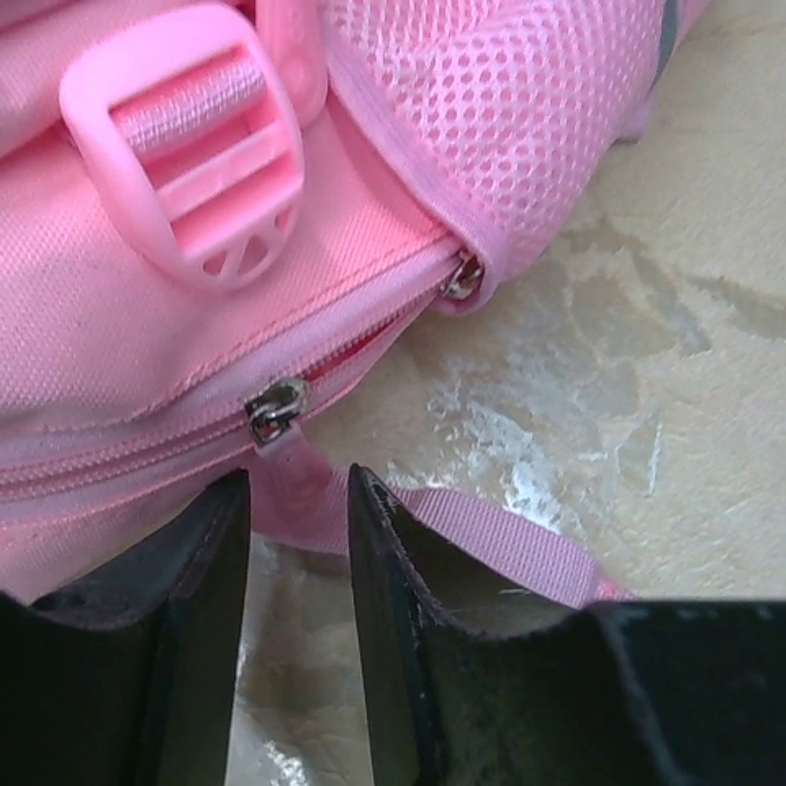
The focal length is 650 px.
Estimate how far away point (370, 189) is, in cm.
11.6
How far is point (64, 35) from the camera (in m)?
0.084
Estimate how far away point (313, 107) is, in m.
0.105
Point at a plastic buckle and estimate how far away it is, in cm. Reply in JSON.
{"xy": [177, 105], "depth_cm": 8.6}
